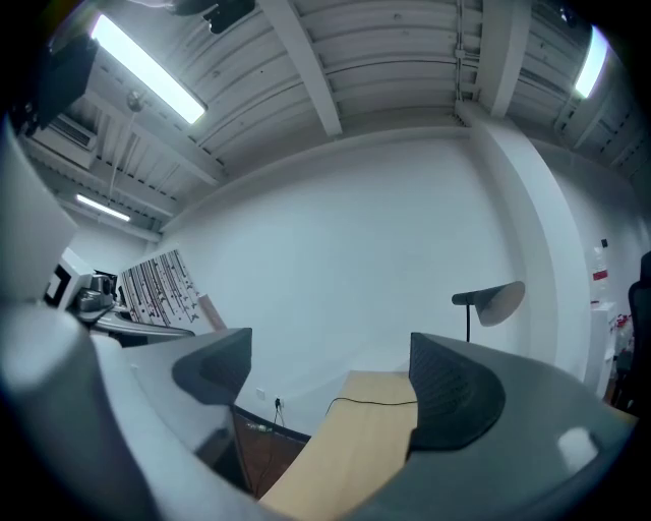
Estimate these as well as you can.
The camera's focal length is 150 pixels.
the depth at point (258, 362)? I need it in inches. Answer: 41.6 inches
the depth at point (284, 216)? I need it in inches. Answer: 50.1 inches
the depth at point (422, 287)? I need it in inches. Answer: 31.6 inches
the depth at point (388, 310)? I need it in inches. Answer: 33.2 inches
